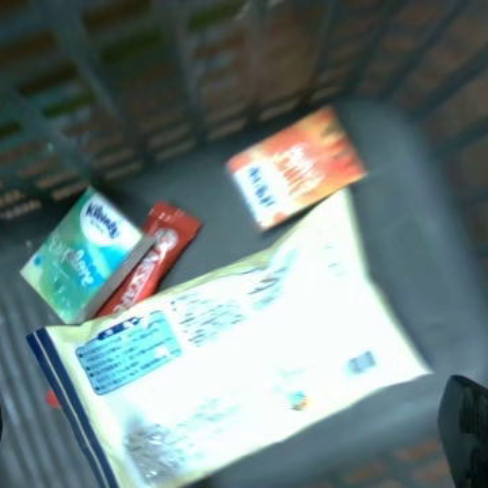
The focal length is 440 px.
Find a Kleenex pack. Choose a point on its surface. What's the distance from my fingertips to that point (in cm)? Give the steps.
Where the fingertips would meet: pixel (215, 401), depth ≈ 9.5 cm
Kleenex pack: pixel (94, 248), depth ≈ 27.6 cm
Forward = object depth − fingertip depth = 27.6 − 9.5 = 18.1 cm
Right of the fingertips ≈ -7.8 cm
Down from the fingertips ≈ -3.2 cm
Straight-line distance = √(forward² + right² + down²) = √(18.1² + (-7.8)² + (-3.2)²) = 20.0 cm
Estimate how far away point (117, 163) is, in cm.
27.4
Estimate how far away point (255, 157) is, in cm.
28.5
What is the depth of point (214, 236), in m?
0.308
